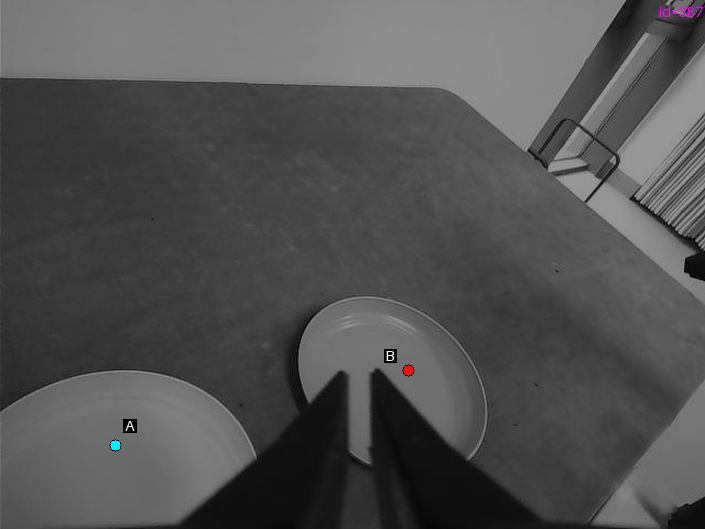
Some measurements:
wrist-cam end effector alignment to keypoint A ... 7.3 inches to the left; 7.5 inches down
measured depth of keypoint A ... 14.9 inches
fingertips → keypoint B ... 16.3 inches
